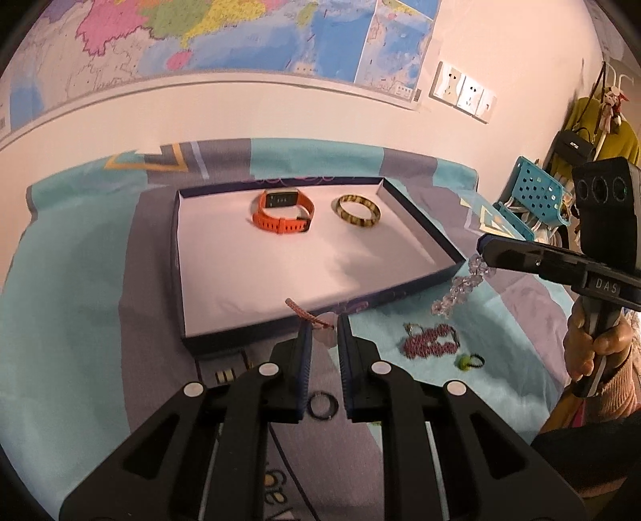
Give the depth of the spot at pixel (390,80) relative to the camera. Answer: 34.7 cm.
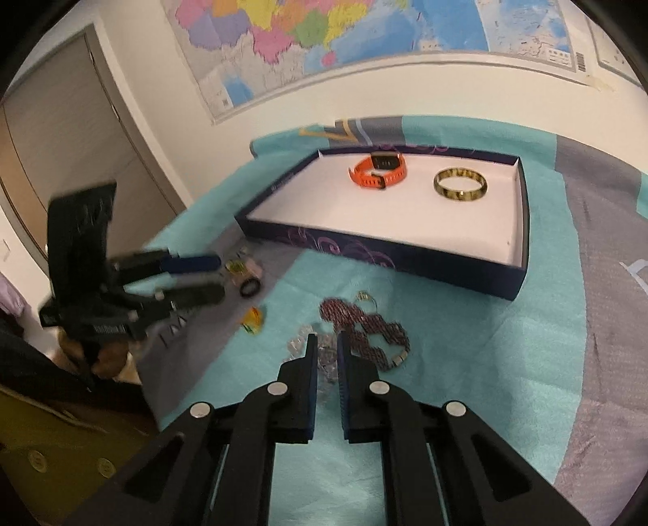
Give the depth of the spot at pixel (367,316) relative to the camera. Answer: 16.9 cm.
